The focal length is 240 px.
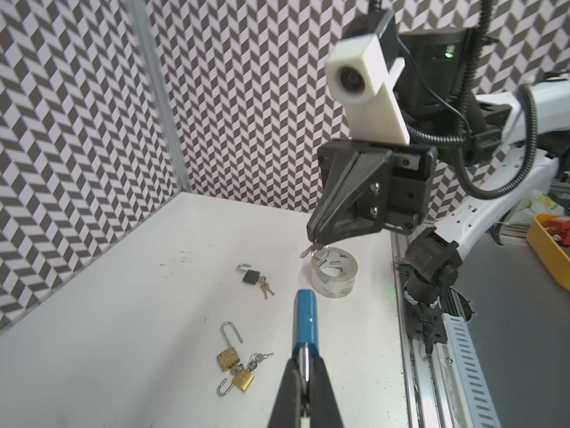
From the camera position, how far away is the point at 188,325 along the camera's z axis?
449 mm

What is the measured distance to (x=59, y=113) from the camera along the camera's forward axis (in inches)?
21.27

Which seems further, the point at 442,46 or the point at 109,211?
the point at 109,211

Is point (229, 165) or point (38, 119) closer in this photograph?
point (38, 119)

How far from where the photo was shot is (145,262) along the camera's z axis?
58.6 cm

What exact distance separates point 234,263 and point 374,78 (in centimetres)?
49.7

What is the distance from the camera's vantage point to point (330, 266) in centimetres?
56.2

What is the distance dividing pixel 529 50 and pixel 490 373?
0.615 meters

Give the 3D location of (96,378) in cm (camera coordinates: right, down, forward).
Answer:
(-30.0, 24.6, 37.9)

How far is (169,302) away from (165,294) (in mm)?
26

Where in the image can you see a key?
[310,249]

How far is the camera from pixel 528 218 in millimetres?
635

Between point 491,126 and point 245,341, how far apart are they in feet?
1.478

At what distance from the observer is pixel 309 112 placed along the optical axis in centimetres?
68.9

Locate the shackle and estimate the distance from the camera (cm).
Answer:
(306, 365), 8.3 cm

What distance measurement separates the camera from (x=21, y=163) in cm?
48.8

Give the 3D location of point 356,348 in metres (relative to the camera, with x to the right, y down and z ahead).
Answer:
(0.128, 0.226, 0.406)

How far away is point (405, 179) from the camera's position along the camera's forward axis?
195mm

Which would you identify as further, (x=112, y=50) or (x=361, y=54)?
(x=112, y=50)
